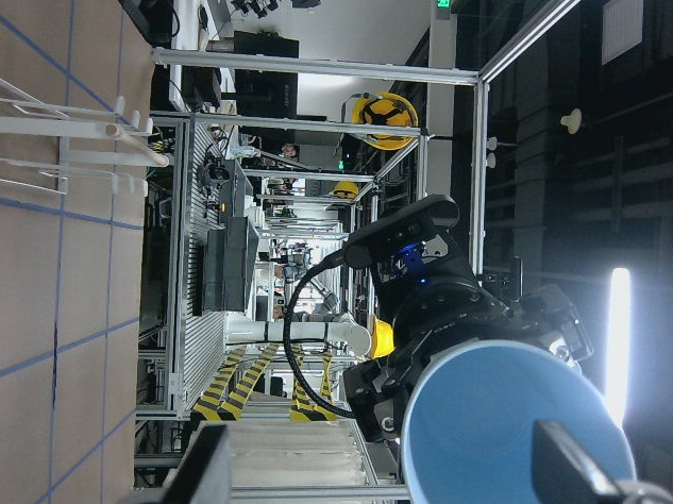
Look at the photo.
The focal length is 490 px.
Need depth of point (402, 72) from the camera. Answer in centimetres. Return JSON.
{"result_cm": 134}

Between point (69, 190) and point (230, 268), which is at greater depth? Return JSON.
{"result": "point (230, 268)"}

Relative to the camera, is point (405, 333) nearer than point (204, 433)? Return JSON.
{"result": false}

Is point (420, 489) out past 10 cm from the camera? Return JSON.
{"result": true}

How far does point (399, 318) lie from the point of view of this shot? Answer in centimetres. Return JSON.
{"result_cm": 33}

Estimate the real-world distance between point (69, 190) and point (204, 433). Answer in centimetres. Return JSON.
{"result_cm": 87}

